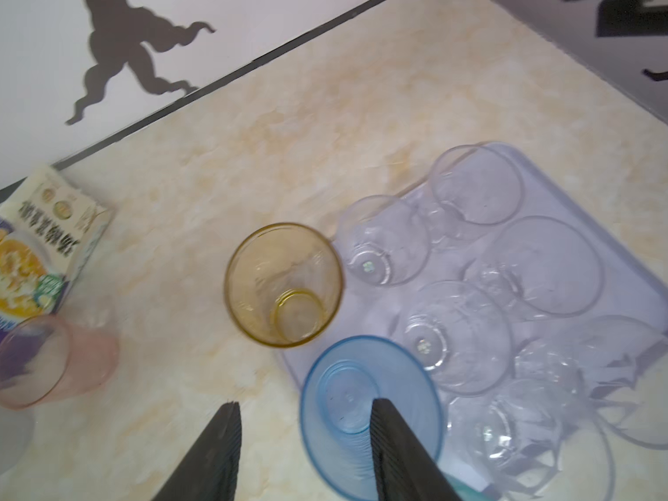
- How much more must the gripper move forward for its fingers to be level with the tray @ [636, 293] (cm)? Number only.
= 19.6
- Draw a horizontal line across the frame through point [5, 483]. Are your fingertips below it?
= no
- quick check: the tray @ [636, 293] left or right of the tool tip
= right
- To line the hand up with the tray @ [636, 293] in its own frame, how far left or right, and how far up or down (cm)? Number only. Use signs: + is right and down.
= (35.9, 9.3)
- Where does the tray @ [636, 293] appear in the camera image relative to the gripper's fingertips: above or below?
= above
